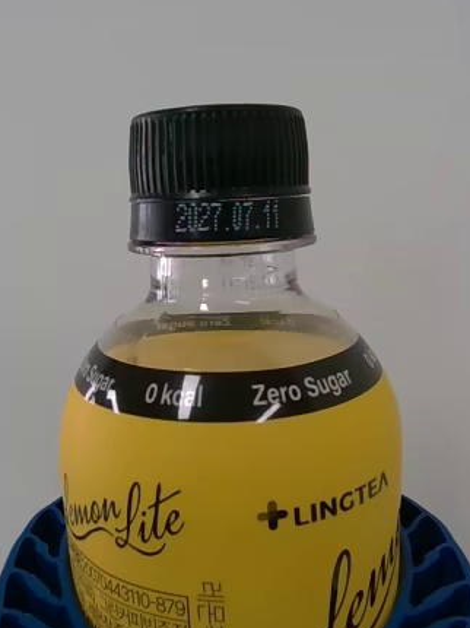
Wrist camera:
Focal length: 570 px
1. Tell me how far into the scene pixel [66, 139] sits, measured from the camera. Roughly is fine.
13 in
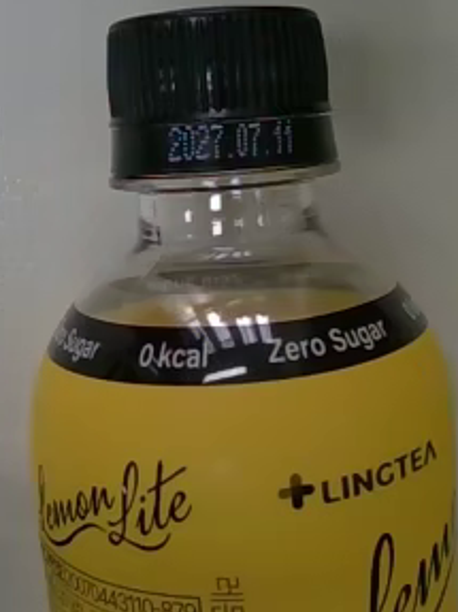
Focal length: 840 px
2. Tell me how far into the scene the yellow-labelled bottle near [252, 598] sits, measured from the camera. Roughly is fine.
4 in
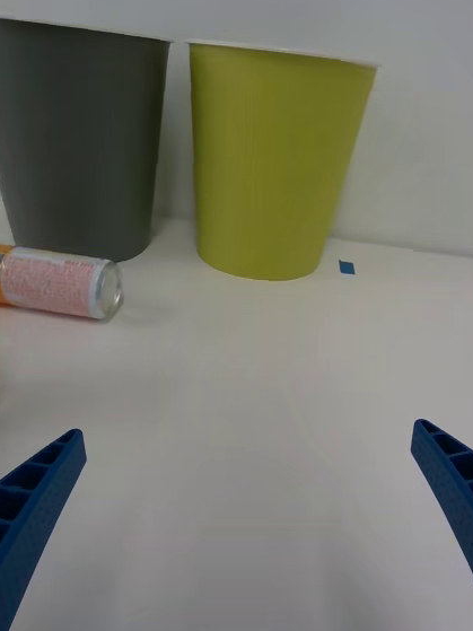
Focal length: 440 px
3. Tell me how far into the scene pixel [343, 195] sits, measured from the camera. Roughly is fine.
24 in
